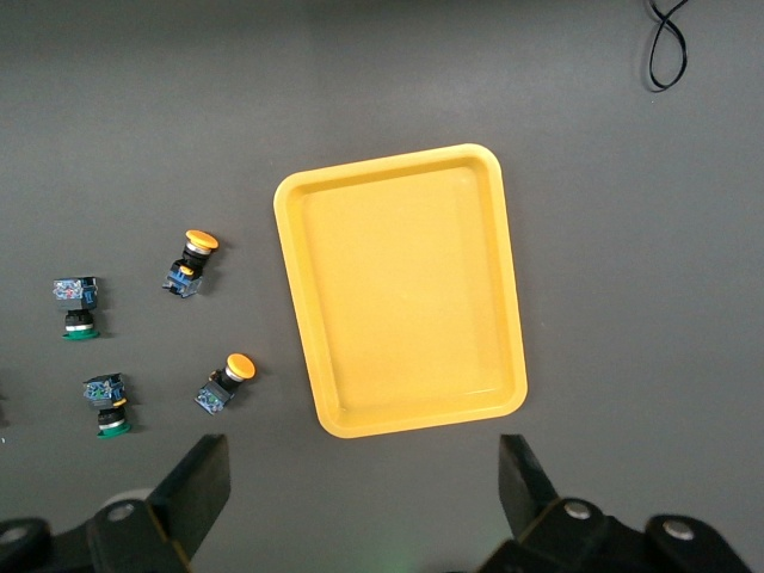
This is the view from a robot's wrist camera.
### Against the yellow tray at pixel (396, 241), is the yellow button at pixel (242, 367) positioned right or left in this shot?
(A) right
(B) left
B

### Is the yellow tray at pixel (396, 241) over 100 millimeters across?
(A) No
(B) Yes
B

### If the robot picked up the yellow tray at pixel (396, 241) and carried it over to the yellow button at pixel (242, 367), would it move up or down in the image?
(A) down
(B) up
A

